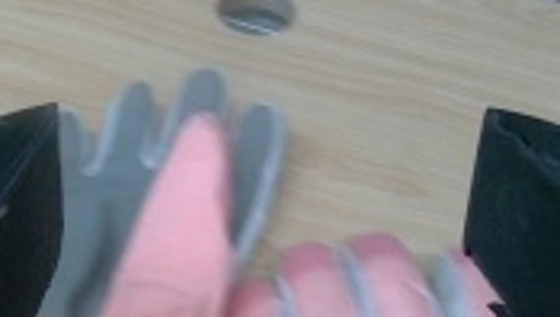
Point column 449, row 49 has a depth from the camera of 425 millimeters.
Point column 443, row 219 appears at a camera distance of 340 millimeters.
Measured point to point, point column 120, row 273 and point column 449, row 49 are 255 millimeters apart.
